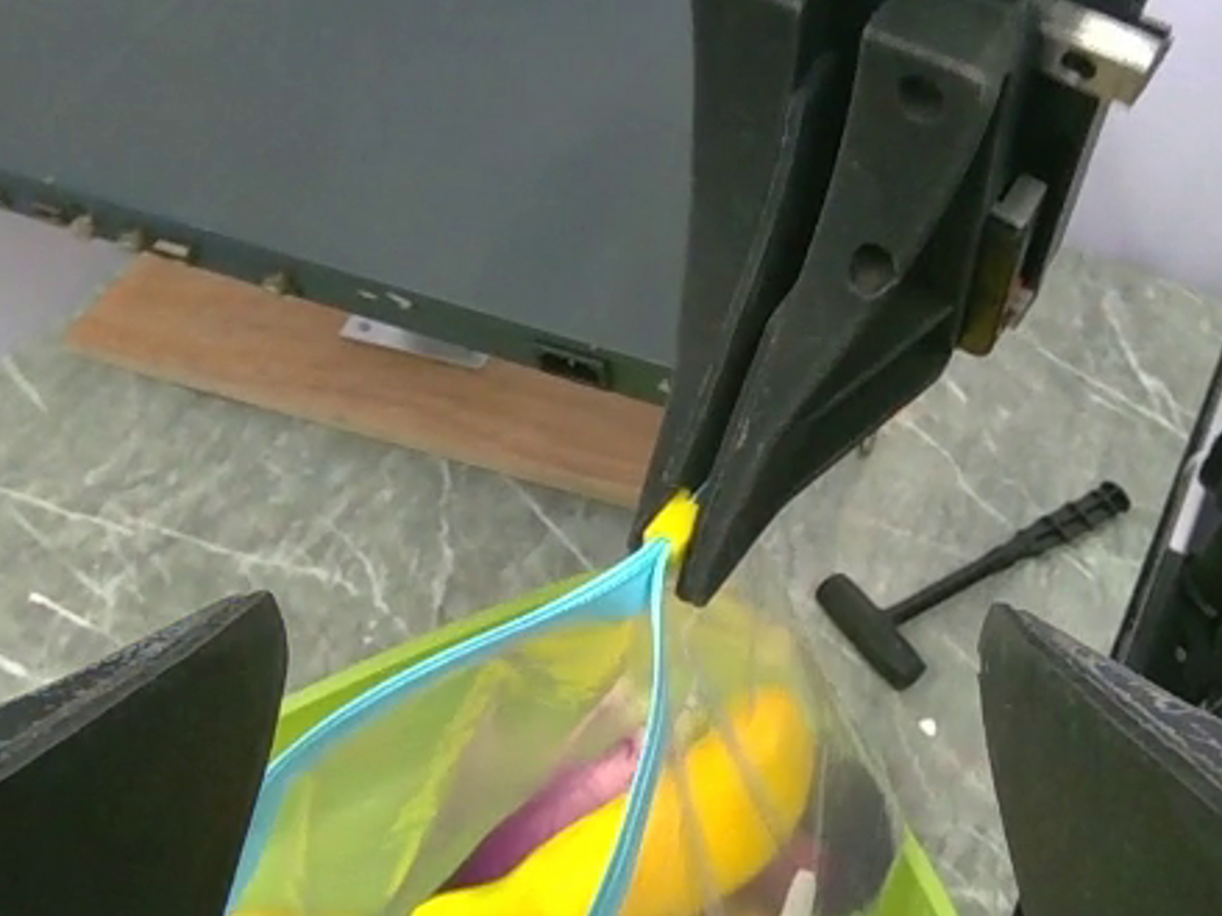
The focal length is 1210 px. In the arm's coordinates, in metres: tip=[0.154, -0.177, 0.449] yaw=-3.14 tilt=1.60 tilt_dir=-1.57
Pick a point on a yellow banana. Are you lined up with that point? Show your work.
Yellow banana: pixel (727, 808)
Where the gripper would land if lowered straight down: below the picture
Error right in the picture ≈ 0.019 m
Error up in the picture ≈ 0.038 m
Picture right, in the arm's axes = (cos(yaw), sin(yaw)) = (cos(-3.14), sin(-3.14)) = (-1.000, -0.002)
Picture up, in the arm's axes = (-sin(yaw), cos(yaw)) = (0.002, -1.000)
Move = error right * picture right + error up * picture up = 0.019 * (-1.000, -0.002) + 0.038 * (0.002, -1.000) = (-0.019, -0.038) m
Target = tip + move = (0.154, -0.177) + (-0.019, -0.038) = (0.135, -0.215) m
Length of the move = sqrt((-0.019)^2 + (-0.038)^2) = 0.042 m
Lined up (within 0.02 m)? 0.042 >= 0.02, so no
